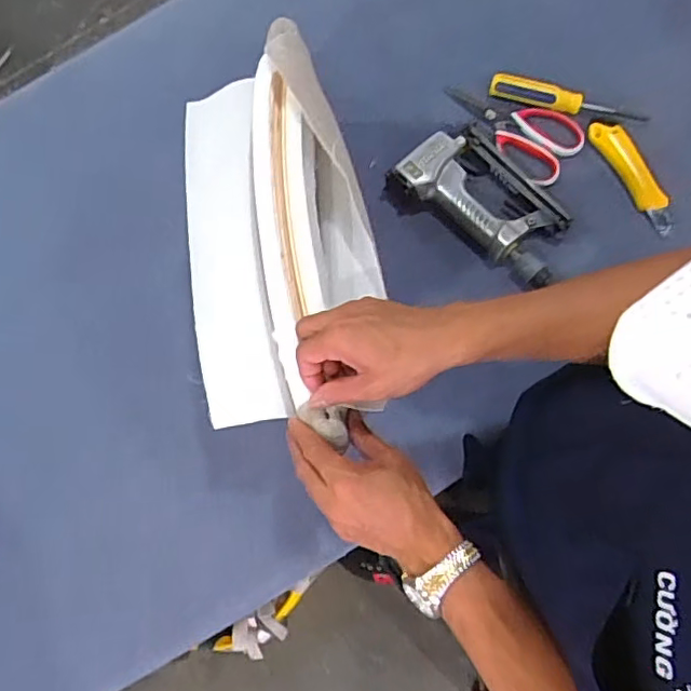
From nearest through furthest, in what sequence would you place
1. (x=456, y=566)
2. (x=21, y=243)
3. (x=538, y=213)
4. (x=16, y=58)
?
(x=456, y=566) < (x=538, y=213) < (x=21, y=243) < (x=16, y=58)

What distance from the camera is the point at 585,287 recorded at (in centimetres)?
46.9

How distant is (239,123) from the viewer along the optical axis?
2.287 ft

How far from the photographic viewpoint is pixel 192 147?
2.330ft

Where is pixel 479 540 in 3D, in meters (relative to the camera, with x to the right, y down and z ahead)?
(0.130, 0.189, 0.609)

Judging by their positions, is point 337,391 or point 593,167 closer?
point 337,391

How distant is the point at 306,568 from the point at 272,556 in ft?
0.132

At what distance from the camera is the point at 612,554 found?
1.057 feet

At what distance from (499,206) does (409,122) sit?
0.175 meters

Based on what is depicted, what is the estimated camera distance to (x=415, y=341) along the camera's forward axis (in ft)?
1.521

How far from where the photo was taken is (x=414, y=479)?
0.502 m

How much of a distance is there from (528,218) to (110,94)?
62.3 cm

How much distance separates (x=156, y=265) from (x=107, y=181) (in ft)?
0.517

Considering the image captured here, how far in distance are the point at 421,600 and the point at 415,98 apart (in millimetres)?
621

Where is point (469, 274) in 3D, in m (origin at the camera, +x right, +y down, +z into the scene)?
(0.149, -0.085, 0.755)

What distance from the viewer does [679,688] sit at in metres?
0.256

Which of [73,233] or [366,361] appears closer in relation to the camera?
[366,361]

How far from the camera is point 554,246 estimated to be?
29.47 inches

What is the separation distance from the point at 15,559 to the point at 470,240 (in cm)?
66.8

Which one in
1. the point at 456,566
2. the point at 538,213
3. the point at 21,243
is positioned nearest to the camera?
the point at 456,566

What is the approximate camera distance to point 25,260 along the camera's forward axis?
2.708 ft

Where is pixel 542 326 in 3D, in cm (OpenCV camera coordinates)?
(14.4, -1.4, 46.1)

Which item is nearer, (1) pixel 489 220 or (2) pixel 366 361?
(2) pixel 366 361
